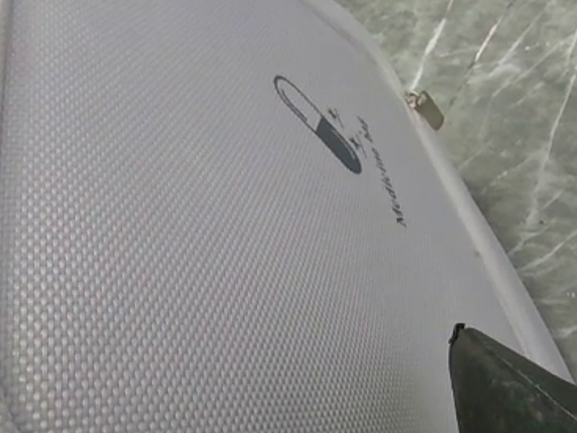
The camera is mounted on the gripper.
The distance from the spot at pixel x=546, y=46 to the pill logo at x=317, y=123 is 10.8 inches.
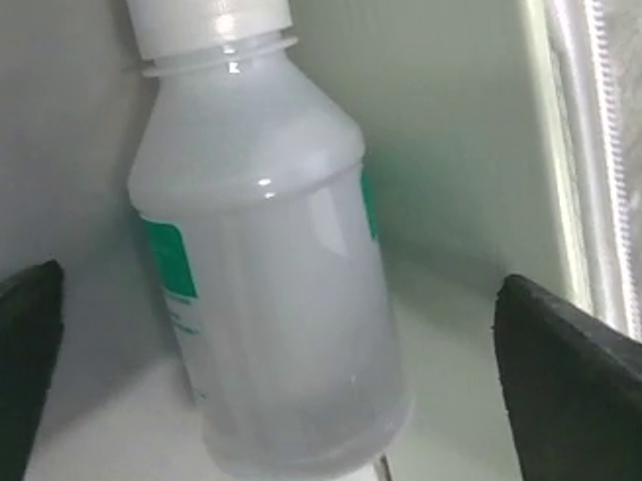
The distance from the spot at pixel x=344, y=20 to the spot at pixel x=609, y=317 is 2.9 inches.
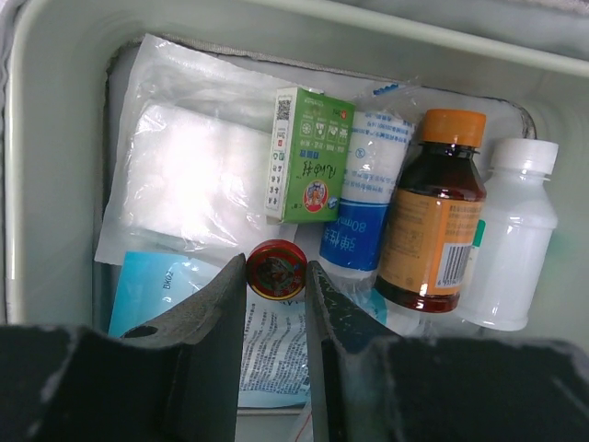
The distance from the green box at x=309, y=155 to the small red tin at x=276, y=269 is 2.1 inches.
